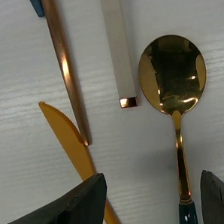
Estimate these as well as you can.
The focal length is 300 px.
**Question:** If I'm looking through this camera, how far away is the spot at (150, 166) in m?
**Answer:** 0.190 m

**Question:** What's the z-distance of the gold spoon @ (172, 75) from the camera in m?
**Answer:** 0.171 m

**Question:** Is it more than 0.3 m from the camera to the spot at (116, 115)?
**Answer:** nope

